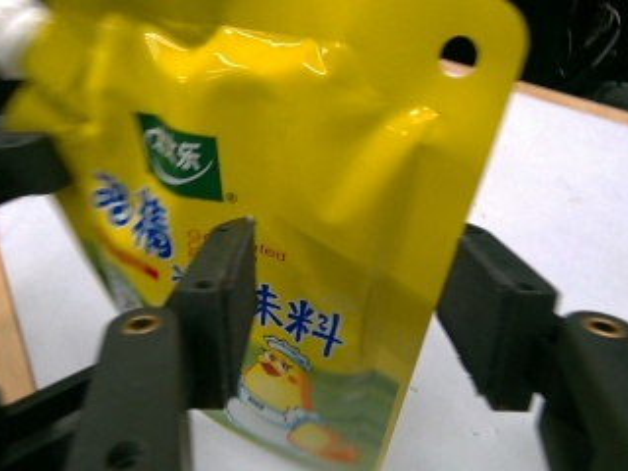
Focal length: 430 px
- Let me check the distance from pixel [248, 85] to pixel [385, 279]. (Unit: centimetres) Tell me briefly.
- It comes to 4.8 centimeters.
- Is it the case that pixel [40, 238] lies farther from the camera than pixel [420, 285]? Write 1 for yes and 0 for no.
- 1
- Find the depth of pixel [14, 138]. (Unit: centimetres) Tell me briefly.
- The camera is 14.0 centimeters from pixel [14, 138].
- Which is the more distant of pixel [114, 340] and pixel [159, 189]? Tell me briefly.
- Pixel [159, 189] lies farther out.
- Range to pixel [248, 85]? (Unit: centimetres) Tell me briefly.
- Pixel [248, 85] sits about 8.4 centimeters away.
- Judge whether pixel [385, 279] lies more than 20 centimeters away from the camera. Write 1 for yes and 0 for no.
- 0
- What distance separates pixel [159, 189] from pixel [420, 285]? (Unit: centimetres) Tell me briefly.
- I'd say 8.2 centimeters.
